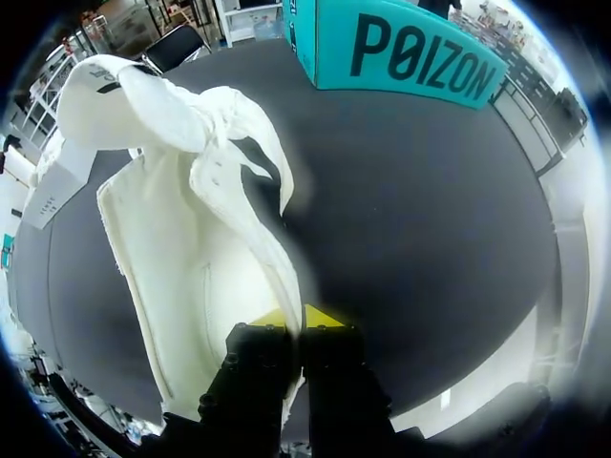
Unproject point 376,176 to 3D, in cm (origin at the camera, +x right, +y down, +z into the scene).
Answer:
(8.1, -5.7, 19.4)

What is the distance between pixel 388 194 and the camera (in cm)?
18.8

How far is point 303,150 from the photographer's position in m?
0.205

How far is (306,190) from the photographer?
0.191 meters

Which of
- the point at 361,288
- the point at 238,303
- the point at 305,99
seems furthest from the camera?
the point at 305,99

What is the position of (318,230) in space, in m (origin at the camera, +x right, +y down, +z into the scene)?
(0.017, -0.001, 0.180)

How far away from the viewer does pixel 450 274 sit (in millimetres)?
163

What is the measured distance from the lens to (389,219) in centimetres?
18.1

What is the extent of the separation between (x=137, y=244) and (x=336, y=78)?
30.7 cm

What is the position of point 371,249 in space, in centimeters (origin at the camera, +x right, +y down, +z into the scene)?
(6.6, 1.6, 17.4)

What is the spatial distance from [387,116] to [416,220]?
149mm

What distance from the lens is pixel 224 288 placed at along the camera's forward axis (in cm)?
14.9

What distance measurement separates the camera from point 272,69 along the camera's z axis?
261 millimetres

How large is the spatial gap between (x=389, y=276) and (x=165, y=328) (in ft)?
0.679

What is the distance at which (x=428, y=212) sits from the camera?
0.598 ft

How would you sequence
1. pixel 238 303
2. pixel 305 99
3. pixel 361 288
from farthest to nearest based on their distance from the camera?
pixel 305 99, pixel 361 288, pixel 238 303

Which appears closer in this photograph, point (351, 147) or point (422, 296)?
point (422, 296)

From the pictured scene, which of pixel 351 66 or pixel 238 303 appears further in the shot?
pixel 351 66

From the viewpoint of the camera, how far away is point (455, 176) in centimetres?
19.5

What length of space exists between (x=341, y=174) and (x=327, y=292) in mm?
115

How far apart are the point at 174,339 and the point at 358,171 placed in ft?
0.793

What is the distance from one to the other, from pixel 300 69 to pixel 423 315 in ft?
1.267

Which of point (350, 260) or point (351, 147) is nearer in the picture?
point (350, 260)
